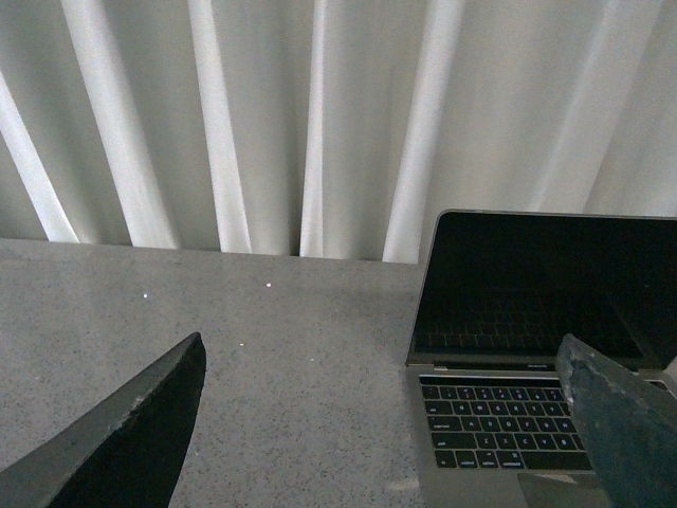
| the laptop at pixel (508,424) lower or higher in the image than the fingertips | lower |
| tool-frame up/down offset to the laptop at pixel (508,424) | down 27.9 centimetres |
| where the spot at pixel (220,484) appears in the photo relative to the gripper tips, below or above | below |
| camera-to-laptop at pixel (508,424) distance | 41.5 centimetres |
